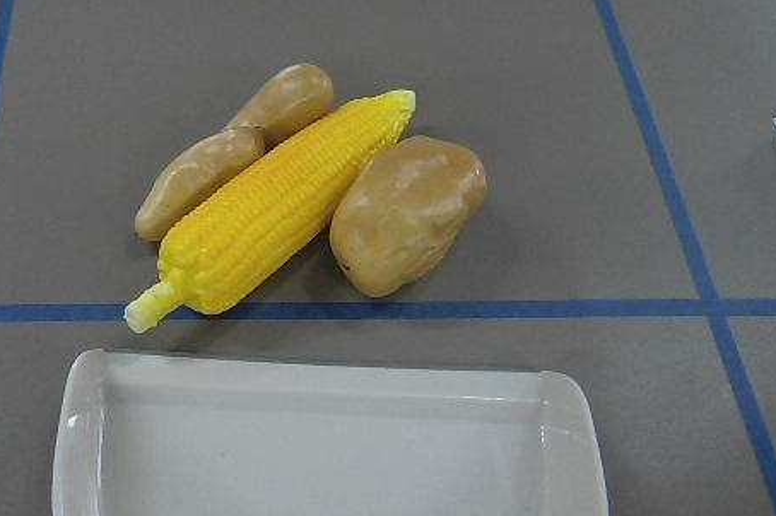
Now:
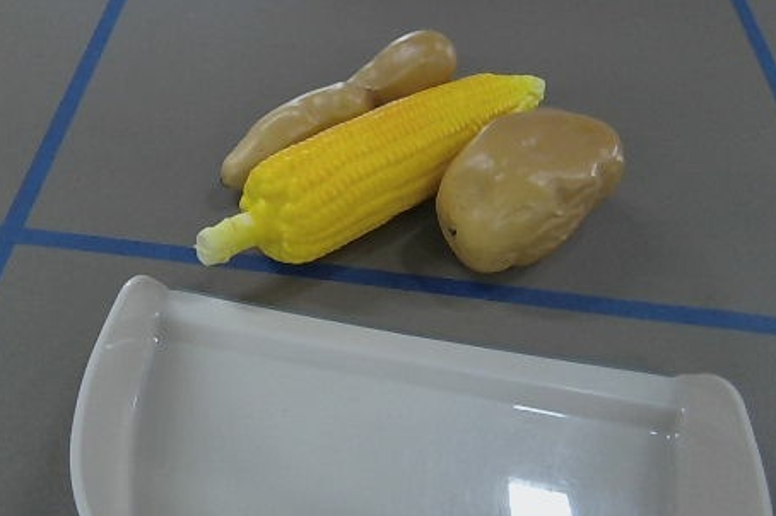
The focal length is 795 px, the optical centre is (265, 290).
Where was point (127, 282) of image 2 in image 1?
[74, 360]
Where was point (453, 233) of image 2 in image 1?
[347, 269]
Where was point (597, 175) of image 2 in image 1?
[463, 204]
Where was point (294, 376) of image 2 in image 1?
[228, 419]
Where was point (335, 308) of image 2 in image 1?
[255, 346]
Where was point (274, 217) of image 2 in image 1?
[190, 284]
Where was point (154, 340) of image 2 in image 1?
[105, 407]
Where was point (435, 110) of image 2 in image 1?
[320, 154]
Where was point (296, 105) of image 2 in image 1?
[193, 155]
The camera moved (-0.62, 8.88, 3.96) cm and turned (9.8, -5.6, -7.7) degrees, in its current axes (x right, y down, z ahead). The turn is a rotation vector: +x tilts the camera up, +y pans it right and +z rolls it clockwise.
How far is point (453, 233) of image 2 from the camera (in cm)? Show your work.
Match in image 1: (347, 269)
Lens distortion: small
With the camera's turn undone = (347, 269) rotated by (-9.8, 5.6, 7.7) degrees = (421, 423)
Disparity in y = 423 − 233 = 190 px
Pixels from centre = 423 − 290 = 133 px
Depth = (focal length × move down − pixels from centre × move ahead) / disparity = (795 × 8.88 − 133 × 3.96) / 190 = (7059.6 − 526.68) / 190 = 6532.92 / 190 = 34.4 cm
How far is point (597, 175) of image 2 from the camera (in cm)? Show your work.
Match in image 1: (463, 204)
Lens distortion: small
With the camera's turn undone = (463, 204) rotated by (-9.8, 5.6, 7.7) degrees = (548, 373)
Disparity in y = 373 − 175 = 198 px
Pixels from centre = 373 − 290 = 83 px
Depth = (focal length × move down − pixels from centre × move ahead) / disparity = (795 × 8.88 − 83 × 3.96) / 198 = (7059.6 − 328.68) / 198 = 6730.92 / 198 = 34.0 cm
